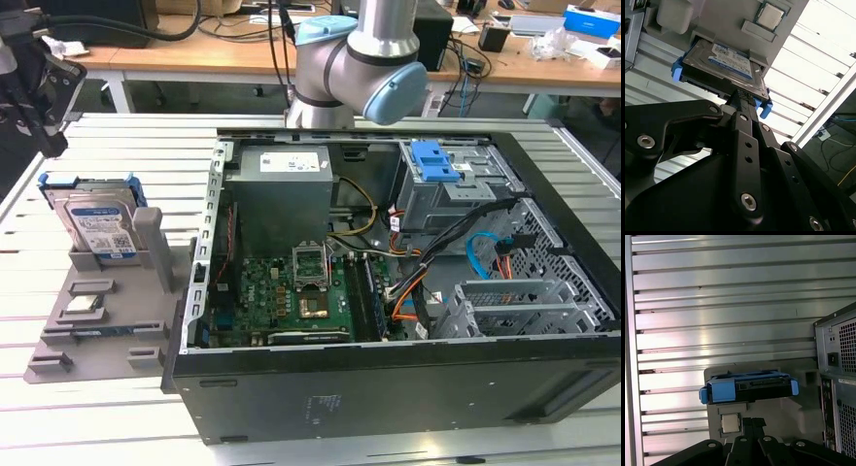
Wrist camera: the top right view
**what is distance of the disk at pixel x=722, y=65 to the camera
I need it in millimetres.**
241 millimetres

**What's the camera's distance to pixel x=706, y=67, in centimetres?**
21.3 centimetres

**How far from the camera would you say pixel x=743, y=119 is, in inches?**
4.7 inches

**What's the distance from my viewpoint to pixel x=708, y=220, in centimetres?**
6.0 centimetres

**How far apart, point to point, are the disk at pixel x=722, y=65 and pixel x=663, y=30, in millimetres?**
121 millimetres

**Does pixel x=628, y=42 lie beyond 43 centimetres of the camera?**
No

